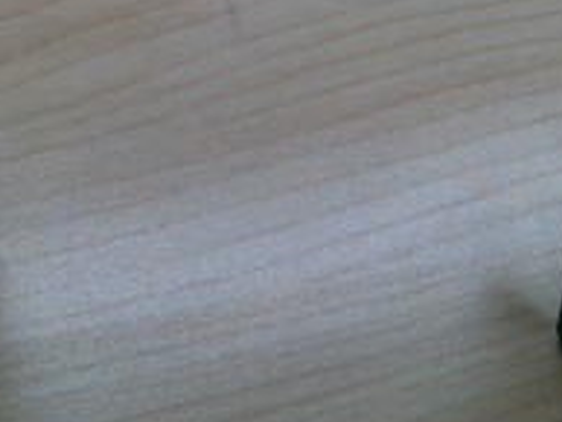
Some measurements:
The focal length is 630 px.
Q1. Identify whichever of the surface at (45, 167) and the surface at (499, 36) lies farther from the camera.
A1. the surface at (499, 36)

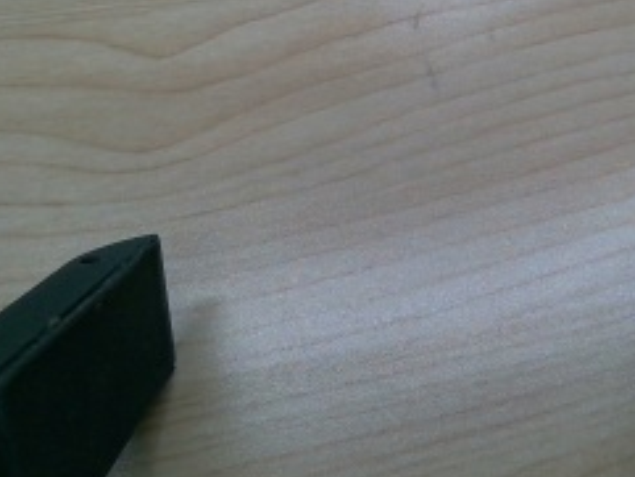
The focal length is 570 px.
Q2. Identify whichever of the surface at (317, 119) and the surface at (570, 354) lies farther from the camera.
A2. the surface at (317, 119)

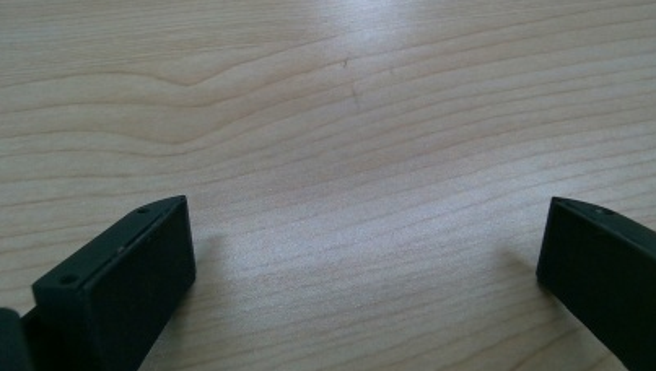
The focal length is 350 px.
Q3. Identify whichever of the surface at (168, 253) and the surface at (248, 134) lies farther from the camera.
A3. the surface at (248, 134)

